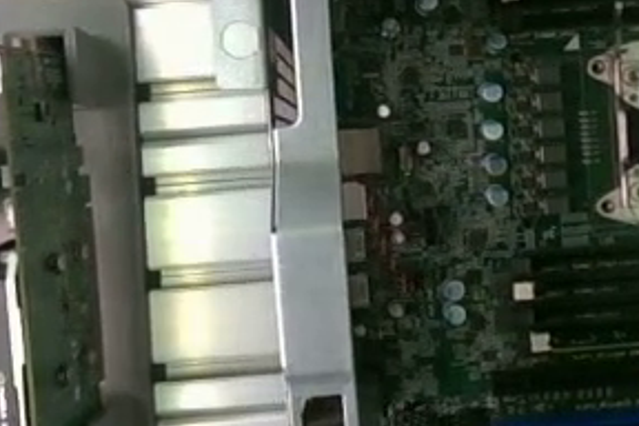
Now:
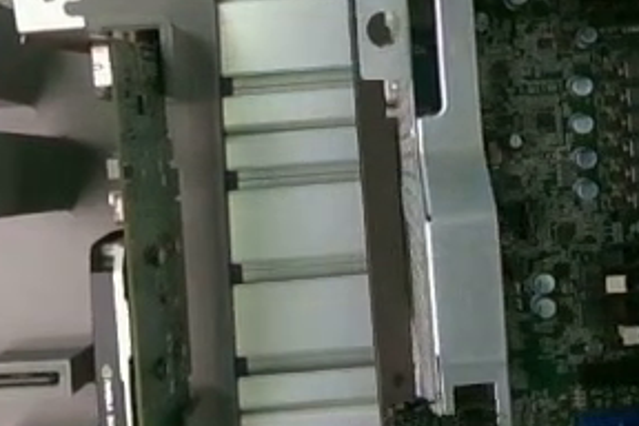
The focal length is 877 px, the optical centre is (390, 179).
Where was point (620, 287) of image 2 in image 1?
[527, 294]
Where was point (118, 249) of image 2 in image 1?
[12, 257]
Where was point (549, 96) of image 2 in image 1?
[459, 102]
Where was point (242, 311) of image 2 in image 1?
[159, 317]
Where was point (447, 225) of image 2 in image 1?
[292, 236]
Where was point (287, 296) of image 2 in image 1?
[204, 302]
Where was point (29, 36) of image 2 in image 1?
out of view
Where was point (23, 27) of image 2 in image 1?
out of view
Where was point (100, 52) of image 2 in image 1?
out of view
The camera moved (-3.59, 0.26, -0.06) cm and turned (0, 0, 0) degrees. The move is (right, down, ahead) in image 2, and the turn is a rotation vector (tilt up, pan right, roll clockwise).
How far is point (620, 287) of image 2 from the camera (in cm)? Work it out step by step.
Match in image 1: (527, 294)
Lens distortion: small
Corrected for the turn = (527, 294) rotated by (0, 0, 0) degrees = (527, 294)
Parallax in x = 527 - 620 = -93 px
Pixels from centre = 527 - 390 = 137 px
Depth = (focal length * move right - pixels from centre * move ahead) / parallax = (877 * (-3.59) - 137 * (-0.06)) / (-93) = (-3148.43 - (-8.22)) / (-93) = -3140.21 / (-93) = 33.8 cm
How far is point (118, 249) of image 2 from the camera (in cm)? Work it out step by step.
Match in image 1: (12, 257)
Lens distortion: small
Corrected for the turn = (12, 257) rotated by (0, 0, 0) degrees = (12, 257)
Parallax in x = 12 - 118 = -106 px
Pixels from centre = 12 - 390 = -378 px
Depth = (focal length * move right - pixels from centre * move ahead) / parallax = (877 * (-3.59) - (-378) * (-0.06)) / (-106) = (-3148.43 - 22.68) / (-106) = -3171.11 / (-106) = 29.9 cm
